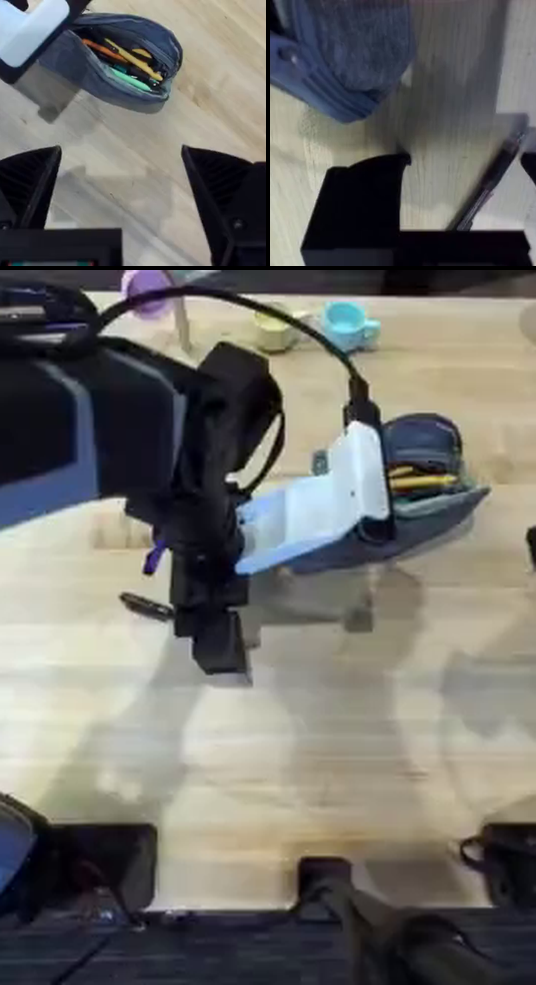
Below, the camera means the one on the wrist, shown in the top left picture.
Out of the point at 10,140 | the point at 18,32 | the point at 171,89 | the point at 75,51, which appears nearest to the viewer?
the point at 18,32

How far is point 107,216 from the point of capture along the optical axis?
0.44 m

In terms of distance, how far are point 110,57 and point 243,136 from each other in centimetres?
28.1

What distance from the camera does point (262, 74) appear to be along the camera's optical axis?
0.53 meters

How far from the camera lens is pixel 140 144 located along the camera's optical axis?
0.46m

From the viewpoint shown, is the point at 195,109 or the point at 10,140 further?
the point at 195,109

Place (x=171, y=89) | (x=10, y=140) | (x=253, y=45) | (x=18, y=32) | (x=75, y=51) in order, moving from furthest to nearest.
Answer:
(x=253, y=45) → (x=171, y=89) → (x=10, y=140) → (x=75, y=51) → (x=18, y=32)

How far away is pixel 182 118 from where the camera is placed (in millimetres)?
484

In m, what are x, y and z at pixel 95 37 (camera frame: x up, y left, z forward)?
(0.151, 0.059, 0.424)

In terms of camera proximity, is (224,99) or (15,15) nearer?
(15,15)

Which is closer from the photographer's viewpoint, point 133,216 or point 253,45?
point 133,216

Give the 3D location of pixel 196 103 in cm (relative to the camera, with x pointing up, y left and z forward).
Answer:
(5.3, -11.5, 49.3)

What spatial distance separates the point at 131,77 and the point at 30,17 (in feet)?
0.66

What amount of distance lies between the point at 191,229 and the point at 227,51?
13.01 inches

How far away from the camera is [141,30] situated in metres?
0.41

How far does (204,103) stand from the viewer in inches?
19.56

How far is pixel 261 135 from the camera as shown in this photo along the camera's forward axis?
51.6 cm

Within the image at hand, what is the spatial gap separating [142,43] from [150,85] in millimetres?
69

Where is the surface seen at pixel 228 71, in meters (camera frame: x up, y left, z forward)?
(0.114, -0.178, 0.515)

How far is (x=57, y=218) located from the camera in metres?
0.42

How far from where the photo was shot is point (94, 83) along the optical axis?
1.362 feet

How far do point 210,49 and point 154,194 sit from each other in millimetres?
286

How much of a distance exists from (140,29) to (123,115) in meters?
0.14
